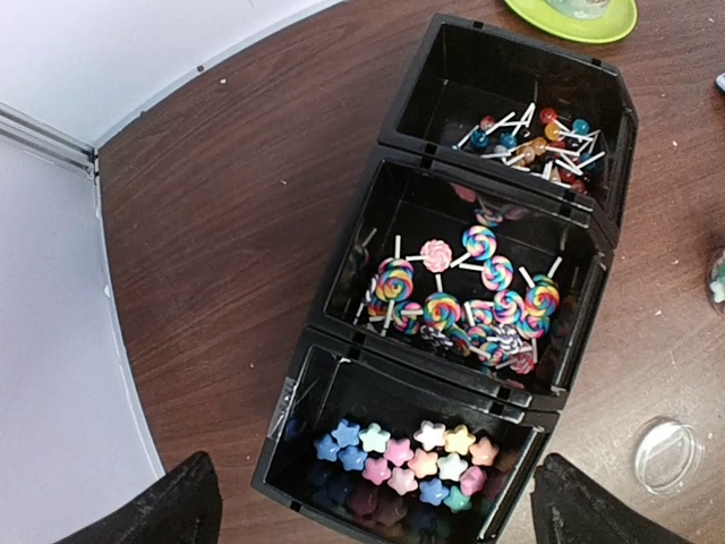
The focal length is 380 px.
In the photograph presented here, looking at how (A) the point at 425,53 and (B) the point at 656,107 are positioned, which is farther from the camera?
(B) the point at 656,107

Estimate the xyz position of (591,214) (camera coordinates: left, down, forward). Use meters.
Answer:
(-0.132, -0.041, 0.201)

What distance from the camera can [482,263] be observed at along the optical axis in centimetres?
28.3

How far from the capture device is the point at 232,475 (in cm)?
31.1

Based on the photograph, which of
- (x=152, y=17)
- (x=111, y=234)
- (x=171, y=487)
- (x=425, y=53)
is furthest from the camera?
(x=111, y=234)

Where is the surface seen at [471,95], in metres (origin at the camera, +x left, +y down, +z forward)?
(-0.087, -0.164, 0.299)

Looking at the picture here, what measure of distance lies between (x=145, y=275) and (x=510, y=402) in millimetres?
359

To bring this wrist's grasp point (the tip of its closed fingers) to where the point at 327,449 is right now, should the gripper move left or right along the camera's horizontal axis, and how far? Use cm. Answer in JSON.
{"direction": "left", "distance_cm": 3.6}

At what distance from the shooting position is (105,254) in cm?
36.9

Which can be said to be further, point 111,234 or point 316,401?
point 111,234

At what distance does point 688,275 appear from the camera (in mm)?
250

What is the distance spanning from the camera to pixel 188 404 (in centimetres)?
32.7

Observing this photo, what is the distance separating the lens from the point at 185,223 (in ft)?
1.142

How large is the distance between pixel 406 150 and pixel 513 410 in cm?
16.8

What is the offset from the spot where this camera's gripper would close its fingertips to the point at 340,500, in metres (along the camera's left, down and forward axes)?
(0.026, 0.114, 0.169)

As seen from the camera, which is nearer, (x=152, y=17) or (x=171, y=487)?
(x=171, y=487)

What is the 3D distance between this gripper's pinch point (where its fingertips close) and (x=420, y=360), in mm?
121

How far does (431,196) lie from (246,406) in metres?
0.235

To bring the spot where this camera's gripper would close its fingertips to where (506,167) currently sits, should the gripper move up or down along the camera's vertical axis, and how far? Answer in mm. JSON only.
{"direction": "up", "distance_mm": 123}

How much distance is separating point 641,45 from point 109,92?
605 mm

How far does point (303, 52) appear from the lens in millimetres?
344

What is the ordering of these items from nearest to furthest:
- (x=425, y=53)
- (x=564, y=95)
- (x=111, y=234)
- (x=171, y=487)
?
(x=171, y=487), (x=425, y=53), (x=564, y=95), (x=111, y=234)

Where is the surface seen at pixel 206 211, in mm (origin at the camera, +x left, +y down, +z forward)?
(161, -70, 344)

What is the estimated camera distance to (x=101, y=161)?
15.43 inches

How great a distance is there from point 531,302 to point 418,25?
0.287 meters

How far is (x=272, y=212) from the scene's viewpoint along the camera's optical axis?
328 mm

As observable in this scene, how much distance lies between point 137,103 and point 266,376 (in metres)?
0.384
